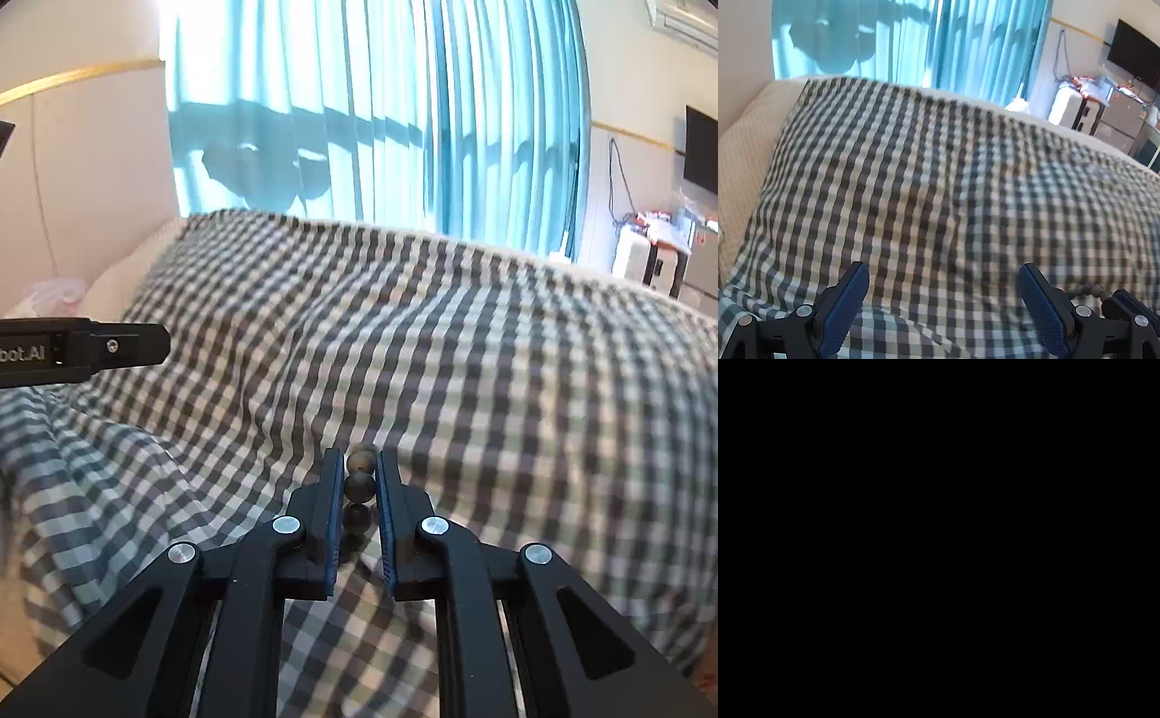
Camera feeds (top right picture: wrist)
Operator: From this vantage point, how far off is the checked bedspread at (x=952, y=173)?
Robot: 0.282 m
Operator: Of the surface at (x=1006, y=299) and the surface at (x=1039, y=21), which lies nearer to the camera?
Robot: the surface at (x=1006, y=299)
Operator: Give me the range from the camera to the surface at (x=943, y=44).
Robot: 1.810 m
